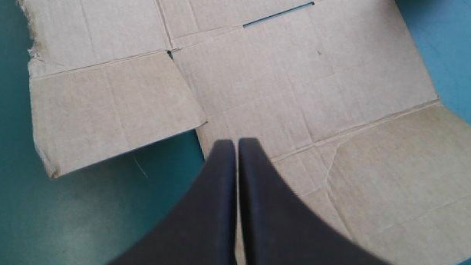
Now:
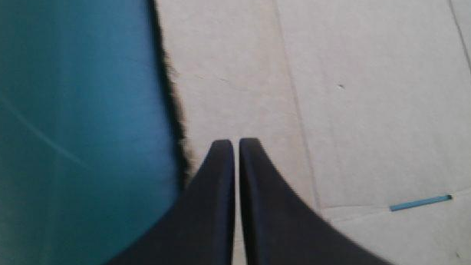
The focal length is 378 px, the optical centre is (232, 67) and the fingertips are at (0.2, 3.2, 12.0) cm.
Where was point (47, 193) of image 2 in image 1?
out of view
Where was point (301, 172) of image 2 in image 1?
[150, 14]
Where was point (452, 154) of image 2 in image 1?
out of view
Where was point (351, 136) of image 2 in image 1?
out of view
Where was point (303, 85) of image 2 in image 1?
out of view
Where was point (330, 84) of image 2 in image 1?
out of view
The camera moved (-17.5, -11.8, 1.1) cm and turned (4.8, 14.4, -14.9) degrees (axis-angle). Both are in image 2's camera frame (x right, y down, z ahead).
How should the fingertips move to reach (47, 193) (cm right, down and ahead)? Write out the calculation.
In image 1: out of view, so can't triangulate
Depth ≈ 22.0 cm
Right of the camera ≈ -10.6 cm
Down from the camera ≈ 7.2 cm
Offset = (right, down, depth) - fingertips = (-10.6, 7.2, 22.0) - (0.2, 3.2, 12.0) = (-10.8, 4.0, 10.0) cm
Would closing now pinch that exact spot? no
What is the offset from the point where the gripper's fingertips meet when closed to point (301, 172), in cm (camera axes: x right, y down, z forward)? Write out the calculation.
In image 1: (150, 14)
Lens distortion: small
Without the rotation = (150, 14) rotated by (-4.8, -14.4, 14.9) degrees = (59, 9)
Shift in x = 59 - 301 = -242 px
Pixels from centre = 59 - 232 = -173 px
Depth = (focal length * move right - pixels from centre * move ahead) / shift = (378 * (-17.5) - (-173) * 1.1) / (-242) = (-6615 - (-190.3)) / (-242) = -6424.7 / (-242) = 26.5 cm
Right of the camera = (x - centre x) * depth / focal length = (301 - 232) * 26.5 / 378 = 4.8 cm
Down from the camera = (y - centre y) * depth / focal length = (172 - 67) * 26.5 / 378 = 7.4 cm
Offset = (right, down, depth) - fingertips = (4.8, 7.4, 26.5) - (0.2, 3.2, 12.0) = (4.6, 4.2, 14.5) cm
Would closing now pinch that exact spot? no
